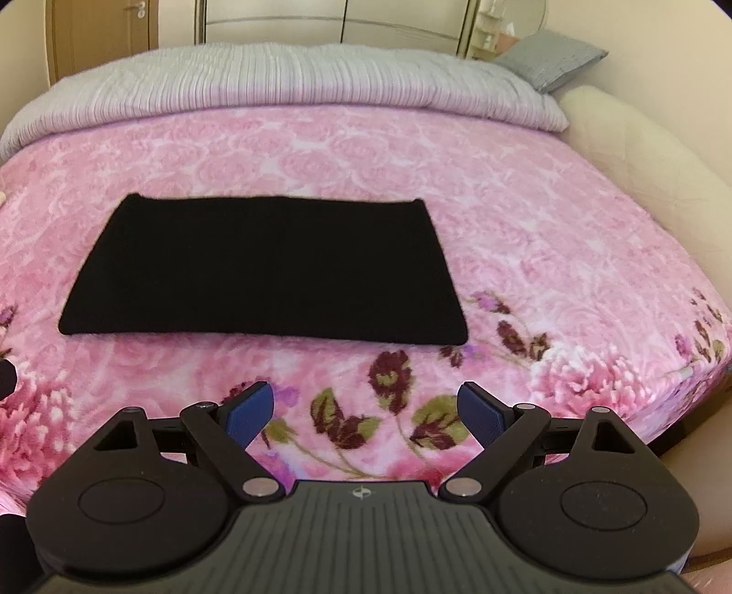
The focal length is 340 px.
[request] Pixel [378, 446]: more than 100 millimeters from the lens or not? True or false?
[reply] true
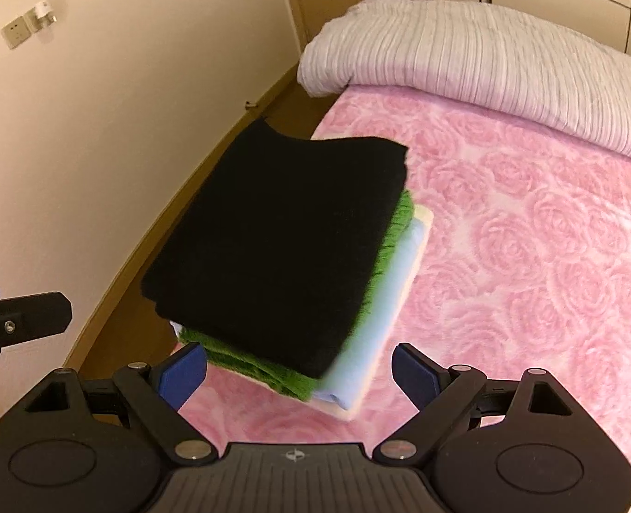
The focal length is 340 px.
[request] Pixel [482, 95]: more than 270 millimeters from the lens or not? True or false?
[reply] true
